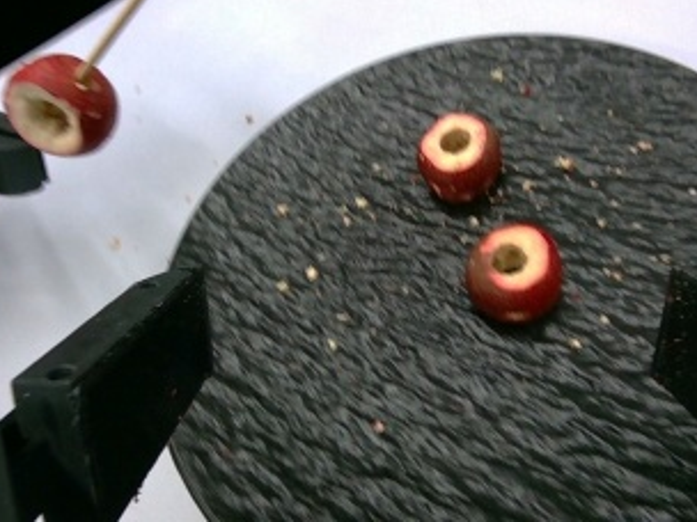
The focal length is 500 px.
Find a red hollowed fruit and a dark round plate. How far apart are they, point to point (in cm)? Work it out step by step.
Red hollowed fruit: at (60, 108), depth ≈ 15.6 cm
Dark round plate: at (388, 410), depth ≈ 14.6 cm
Offset across the image ≈ 13.8 cm
Depth offset = 15.6 - 14.6 = 1.0 cm
Distance = √(offset across the image² + depth offset²) = √(13.8² + 1.0²) = 13.8 cm
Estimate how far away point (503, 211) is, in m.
0.176
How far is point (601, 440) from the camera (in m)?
0.123
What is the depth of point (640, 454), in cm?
11.8
